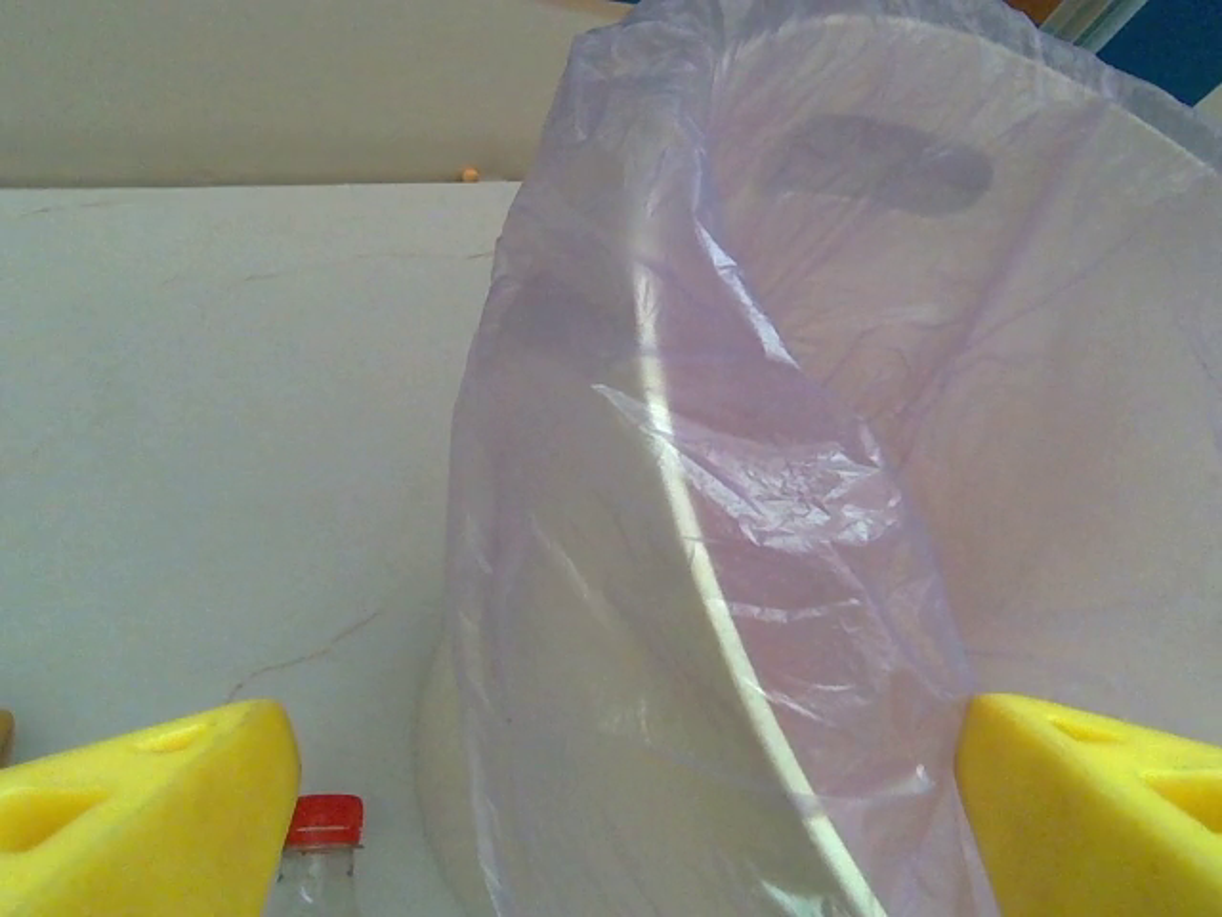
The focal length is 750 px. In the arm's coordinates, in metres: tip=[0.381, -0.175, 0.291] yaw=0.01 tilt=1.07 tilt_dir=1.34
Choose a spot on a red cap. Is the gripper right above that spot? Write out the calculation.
Red cap: at (329, 820)
Going straight down, the gripper lands at: (371, 879)
Gap right in the image ≈ -0.023 m
Gap up in the image ≈ 0.017 m
Image right, in the arm's axes = (cos(yaw), sin(yaw)) = (cos(0.01), sin(0.01)) = (1.000, 0.010)
Image up, in the arm's axes = (-sin(yaw), cos(yaw)) = (-0.010, 1.000)
Move = gap right · image right + gap up · image up = -0.023 · (1.000, 0.010) + 0.017 · (-0.010, 1.000) = (-0.023, 0.017) m
New position = tip + move = (0.381, -0.175) + (-0.023, 0.017) = (0.358, -0.158) m
Distance to move = √((-0.023)² + 0.017²) = 0.029 m
Lined up (within 0.02 m)? 0.029 ≥ 0.02, so no
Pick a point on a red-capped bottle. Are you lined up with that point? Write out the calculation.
Red-capped bottle: at (316, 887)
Going straight down, the gripper lands at: (371, 879)
Gap right in the image ≈ -0.023 m
Gap up in the image ≈ -0.005 m
Image right, in the arm's axes = (cos(yaw), sin(yaw)) = (cos(0.01), sin(0.01)) = (1.000, 0.010)
Image up, in the arm's axes = (-sin(yaw), cos(yaw)) = (-0.010, 1.000)
Move = gap right · image right + gap up · image up = -0.023 · (1.000, 0.010) + (-0.005) · (-0.010, 1.000) = (-0.023, -0.005) m
New position = tip + move = (0.381, -0.175) + (-0.023, -0.005) = (0.358, -0.180) m
Distance to move = √((-0.023)² + (-0.005)²) = 0.024 m
Lined up (within 0.02 m)? 0.024 ≥ 0.02, so no
